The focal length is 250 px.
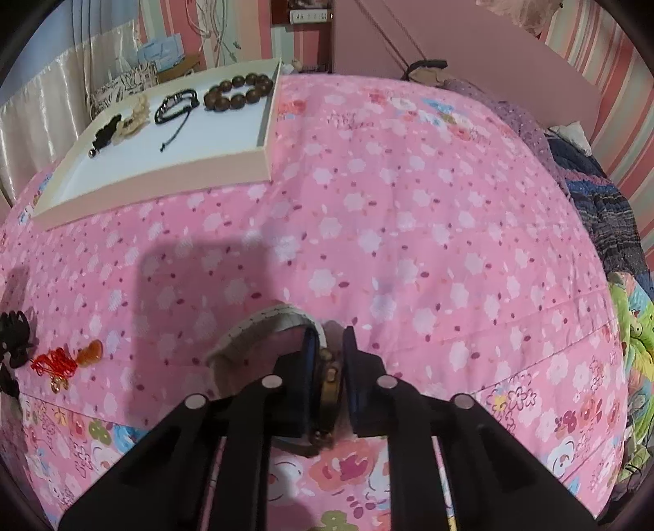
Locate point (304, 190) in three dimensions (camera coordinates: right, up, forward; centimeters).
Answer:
(-1.7, 5.6, 17.5)

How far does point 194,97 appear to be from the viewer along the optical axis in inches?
9.68

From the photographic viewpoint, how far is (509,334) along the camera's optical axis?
5.18 inches

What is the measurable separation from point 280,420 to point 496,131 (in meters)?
0.390

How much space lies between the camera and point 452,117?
247mm

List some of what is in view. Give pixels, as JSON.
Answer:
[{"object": "cream band", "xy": [262, 323]}]

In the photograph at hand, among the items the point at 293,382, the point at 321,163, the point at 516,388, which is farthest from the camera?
the point at 321,163

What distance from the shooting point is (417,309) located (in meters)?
0.139

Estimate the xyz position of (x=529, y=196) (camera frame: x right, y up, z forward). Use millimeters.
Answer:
(211, 75, 193)

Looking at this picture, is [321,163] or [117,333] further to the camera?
[321,163]

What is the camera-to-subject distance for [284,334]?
13.3cm

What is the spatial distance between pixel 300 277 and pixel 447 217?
11.5 centimetres

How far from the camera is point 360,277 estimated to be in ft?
0.484

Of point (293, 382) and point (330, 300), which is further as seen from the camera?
point (330, 300)

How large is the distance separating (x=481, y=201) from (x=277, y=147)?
0.182m

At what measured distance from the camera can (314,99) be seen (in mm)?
235

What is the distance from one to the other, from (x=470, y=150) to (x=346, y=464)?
0.289 meters
